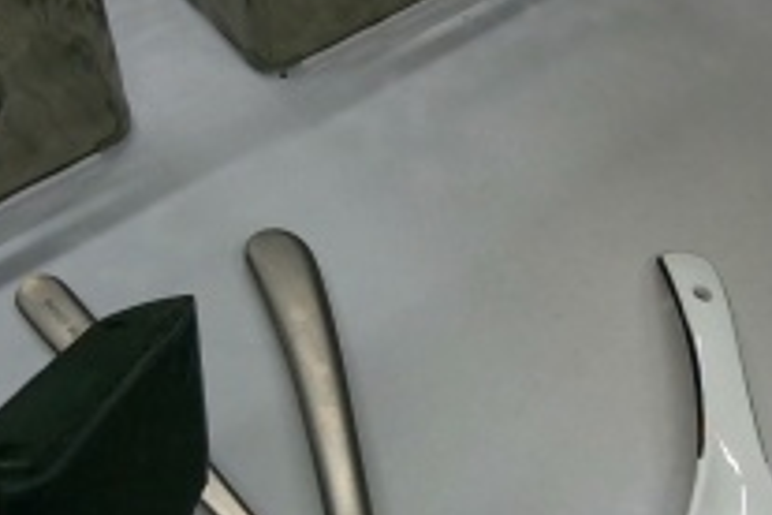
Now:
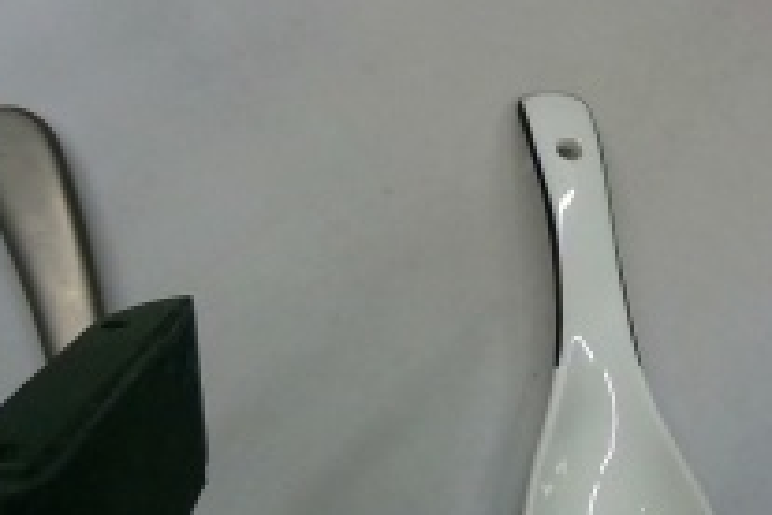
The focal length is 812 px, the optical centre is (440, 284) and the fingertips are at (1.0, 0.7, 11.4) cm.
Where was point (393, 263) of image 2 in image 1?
[563, 370]
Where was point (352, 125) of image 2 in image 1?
[530, 264]
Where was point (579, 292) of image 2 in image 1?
[716, 400]
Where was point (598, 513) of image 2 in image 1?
out of view
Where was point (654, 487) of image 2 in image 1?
out of view
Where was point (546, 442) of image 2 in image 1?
out of view
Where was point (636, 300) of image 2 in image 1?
[761, 412]
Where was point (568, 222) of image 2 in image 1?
[705, 346]
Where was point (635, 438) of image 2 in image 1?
out of view
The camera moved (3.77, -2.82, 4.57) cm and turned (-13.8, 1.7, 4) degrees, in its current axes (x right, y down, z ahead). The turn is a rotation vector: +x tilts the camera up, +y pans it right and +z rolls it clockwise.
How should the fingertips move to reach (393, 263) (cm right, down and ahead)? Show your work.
Match in image 1: (563, 370)
Lens distortion: small
Without the rotation = (563, 370) rotated by (13.8, -1.7, -4) degrees = (538, 166)
Shift in x = 538 - 393 = 145 px
Pixels from centre = 538 - 440 = 98 px
Depth = (focal length × move right - pixels from centre × move ahead) / shift = (812 × 3.77 - 98 × 4.57) / 145 = (3061.24 - 447.86) / 145 = 2613.38 / 145 = 18.0 cm
Right of the camera = (x - centre x) × depth / focal length = (393 - 440) × 18.0 / 812 = -1.0 cm
Down from the camera = (y - centre y) × depth / focal length = (263 - 284) × 18.0 / 812 = -0.5 cm
Offset = (right, down, depth) - fingertips = (-1.0, -0.5, 18.0) - (1.0, 0.7, 11.4) = (-2.0, -1.2, 6.6) cm
Would the fingertips close on that exact spot? no
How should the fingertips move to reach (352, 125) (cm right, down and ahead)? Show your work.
Match in image 1: (530, 264)
Lens distortion: small
Without the rotation = (530, 264) rotated by (13.8, -1.7, -4) degrees = (500, 58)
Shift in x = 500 - 352 = 148 px
Pixels from centre = 500 - 440 = 60 px
Depth = (focal length × move right - pixels from centre × move ahead) / shift = (812 × 3.77 - 60 × 4.57) / 148 = (3061.24 - 274.2) / 148 = 2787.04 / 148 = 18.8 cm
Right of the camera = (x - centre x) × depth / focal length = (352 - 440) × 18.8 / 812 = -2.0 cm
Down from the camera = (y - centre y) × depth / focal length = (125 - 284) × 18.8 / 812 = -3.7 cm
Offset = (right, down, depth) - fingertips = (-2.0, -3.7, 18.8) - (1.0, 0.7, 11.4) = (-3.0, -4.4, 7.4) cm
Would the fingertips close on that exact spot? no
